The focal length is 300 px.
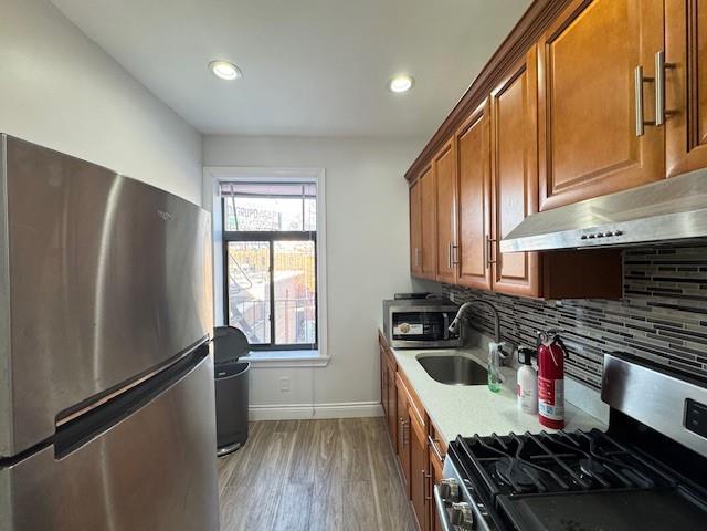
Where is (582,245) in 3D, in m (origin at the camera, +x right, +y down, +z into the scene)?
(0.50, -0.04, 0.67)

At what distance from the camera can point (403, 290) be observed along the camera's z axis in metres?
2.85

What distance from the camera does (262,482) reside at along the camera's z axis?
6.57ft

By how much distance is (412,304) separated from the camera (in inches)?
85.8

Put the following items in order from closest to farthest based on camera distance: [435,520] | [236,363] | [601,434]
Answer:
[601,434], [435,520], [236,363]

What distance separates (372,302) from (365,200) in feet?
3.09

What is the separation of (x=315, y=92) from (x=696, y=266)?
6.70 ft

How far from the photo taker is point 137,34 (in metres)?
1.51

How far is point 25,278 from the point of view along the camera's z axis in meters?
0.51

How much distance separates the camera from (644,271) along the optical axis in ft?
3.19

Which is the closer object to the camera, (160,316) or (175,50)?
(160,316)

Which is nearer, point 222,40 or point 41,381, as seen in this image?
point 41,381

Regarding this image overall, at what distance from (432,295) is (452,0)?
1.90m

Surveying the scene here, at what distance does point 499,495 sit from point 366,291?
211 cm

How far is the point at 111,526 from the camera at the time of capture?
2.18ft

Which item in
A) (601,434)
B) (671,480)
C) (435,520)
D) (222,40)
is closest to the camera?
(671,480)

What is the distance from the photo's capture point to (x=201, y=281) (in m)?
1.12

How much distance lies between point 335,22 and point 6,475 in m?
1.82

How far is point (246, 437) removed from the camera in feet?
8.12

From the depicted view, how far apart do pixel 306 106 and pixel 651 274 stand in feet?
7.03

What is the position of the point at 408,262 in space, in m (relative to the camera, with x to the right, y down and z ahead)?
(0.51, -0.03, 2.85)

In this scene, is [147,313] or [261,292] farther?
[261,292]

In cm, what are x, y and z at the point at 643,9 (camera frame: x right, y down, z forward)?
(63, -56, 67)
